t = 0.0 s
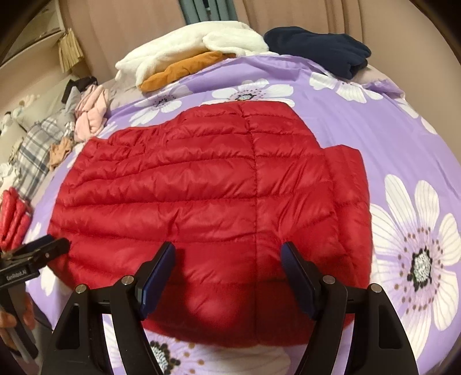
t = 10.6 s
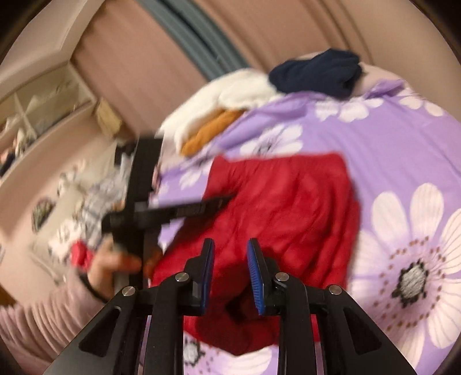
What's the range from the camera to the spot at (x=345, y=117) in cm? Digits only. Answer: 34.5
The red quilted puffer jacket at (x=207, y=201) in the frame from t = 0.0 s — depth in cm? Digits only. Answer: 13.4
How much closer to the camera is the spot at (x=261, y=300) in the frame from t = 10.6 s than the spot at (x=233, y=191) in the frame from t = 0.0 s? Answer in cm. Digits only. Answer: 6.5
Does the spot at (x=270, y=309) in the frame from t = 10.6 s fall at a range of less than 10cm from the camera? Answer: yep
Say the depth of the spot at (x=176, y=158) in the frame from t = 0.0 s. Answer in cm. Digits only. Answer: 15.3
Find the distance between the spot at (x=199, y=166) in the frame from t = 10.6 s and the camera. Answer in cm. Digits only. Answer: 72.2
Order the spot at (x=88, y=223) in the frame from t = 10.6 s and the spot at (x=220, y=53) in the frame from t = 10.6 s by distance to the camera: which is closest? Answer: spot at (x=88, y=223) in the frame from t = 10.6 s
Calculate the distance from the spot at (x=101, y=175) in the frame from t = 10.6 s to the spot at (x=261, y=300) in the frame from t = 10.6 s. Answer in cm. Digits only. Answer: 163.5
